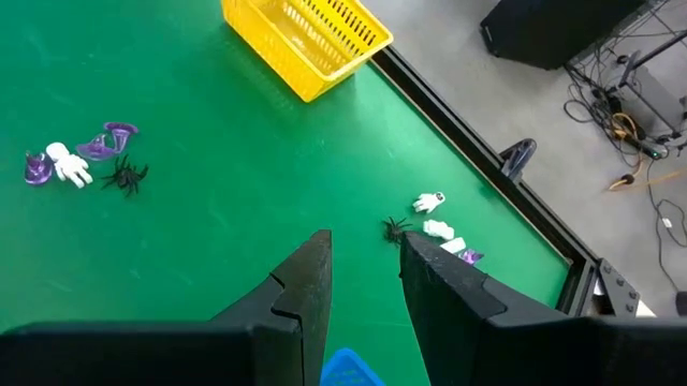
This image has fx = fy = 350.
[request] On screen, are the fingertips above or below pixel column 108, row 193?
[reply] In the image, the fingertips are below pixel column 108, row 193.
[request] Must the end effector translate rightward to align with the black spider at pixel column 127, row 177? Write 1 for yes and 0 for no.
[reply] 0
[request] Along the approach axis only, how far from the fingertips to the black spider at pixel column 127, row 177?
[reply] Looking down the gripper's axis, the fingertips are behind the black spider at pixel column 127, row 177 by 152 mm.
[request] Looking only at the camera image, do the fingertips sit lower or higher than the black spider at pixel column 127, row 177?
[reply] The fingertips are lower in the camera image.
